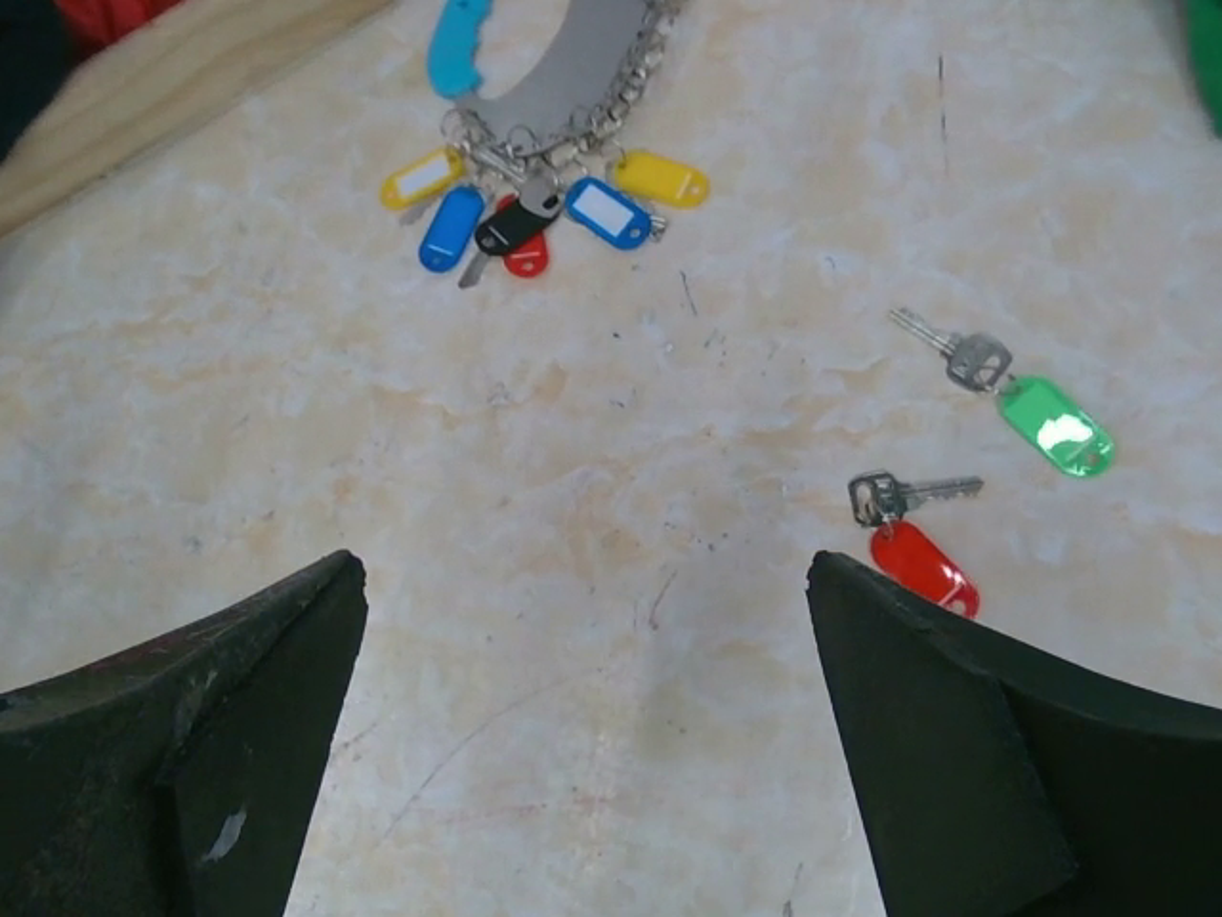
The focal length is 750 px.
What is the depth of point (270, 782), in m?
0.105
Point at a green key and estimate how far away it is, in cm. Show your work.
Location: (1033, 405)
Edges: (1010, 385), (1104, 468)
Apparent span = √((1104 - 1010)² + (468 - 385)²) = 125 px
True span ≈ 4.9 cm
Depth = focal length × true span / apparent span = 750 × 4.9 / 125 = 29.4 cm
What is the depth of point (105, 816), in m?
0.070
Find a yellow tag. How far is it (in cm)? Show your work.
Location: (652, 176)
Edges: (613, 167), (710, 191)
Apparent span = √((710 - 613)² + (191 - 167)²) = 100 px
True span ≈ 5.0 cm
Depth = focal length × true span / apparent span = 750 × 5.0 / 100 = 37.5 cm
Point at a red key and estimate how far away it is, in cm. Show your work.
Location: (905, 554)
Edges: (878, 529), (975, 618)
Apparent span = √((975 - 878)² + (618 - 529)²) = 132 px
True span ≈ 5.0 cm
Depth = focal length × true span / apparent span = 750 × 5.0 / 132 = 28.4 cm
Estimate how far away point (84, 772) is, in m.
0.067
